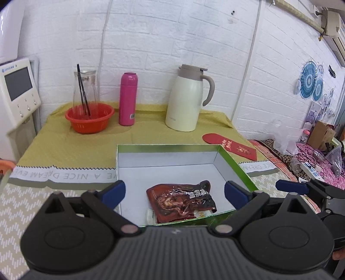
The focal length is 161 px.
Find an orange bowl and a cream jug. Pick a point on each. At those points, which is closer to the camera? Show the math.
Orange bowl: pixel (89, 122), depth ≈ 44.2 cm
Cream jug: pixel (187, 99), depth ≈ 58.5 cm
Compare the depths: 44.2 < 58.5
Answer: orange bowl
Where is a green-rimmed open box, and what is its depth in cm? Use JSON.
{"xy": [168, 147], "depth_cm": 39.5}
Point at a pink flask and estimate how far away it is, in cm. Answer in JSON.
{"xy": [127, 99], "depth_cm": 54.5}
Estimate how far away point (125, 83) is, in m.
0.516
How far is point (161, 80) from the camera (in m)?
0.632
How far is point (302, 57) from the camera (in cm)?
74.3
